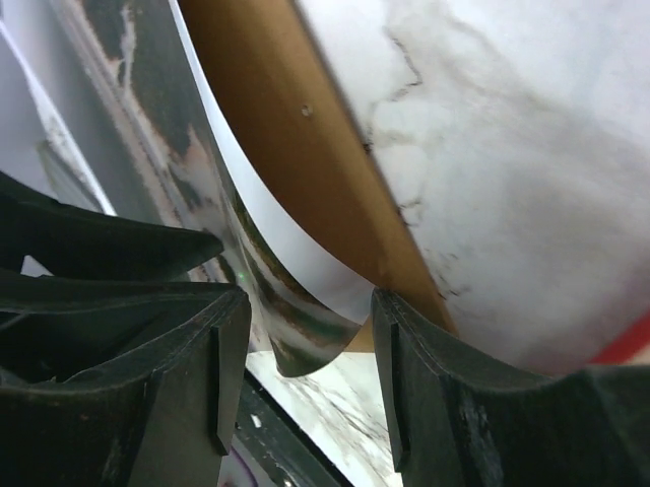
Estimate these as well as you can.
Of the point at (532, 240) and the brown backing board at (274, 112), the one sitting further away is the brown backing board at (274, 112).
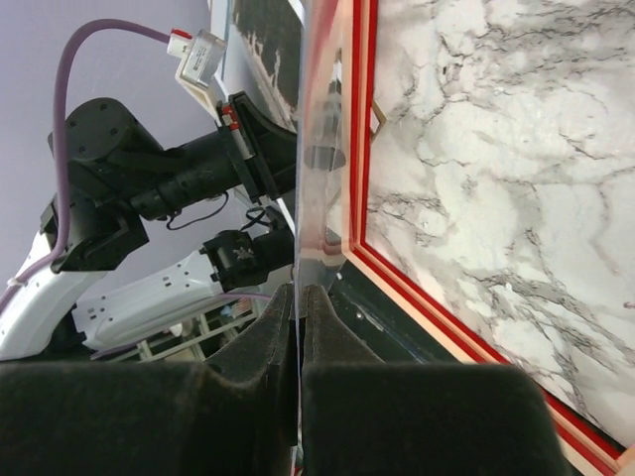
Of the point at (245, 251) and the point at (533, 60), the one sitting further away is the point at (245, 251).
